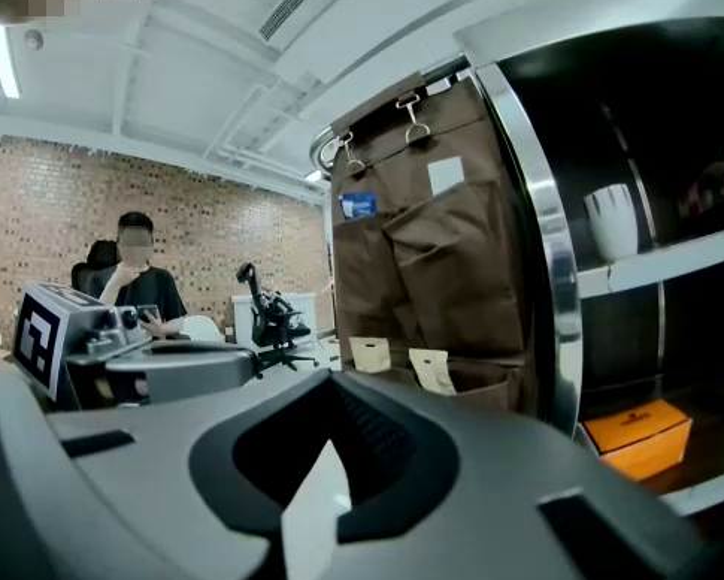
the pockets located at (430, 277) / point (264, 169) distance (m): 3.6
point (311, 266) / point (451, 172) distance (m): 3.6
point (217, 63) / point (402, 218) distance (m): 2.5
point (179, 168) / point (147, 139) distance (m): 0.6
